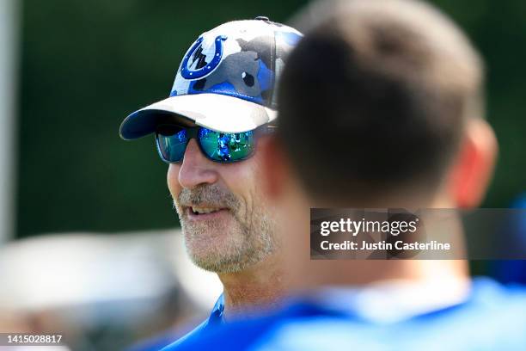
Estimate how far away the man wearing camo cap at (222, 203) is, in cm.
655.9
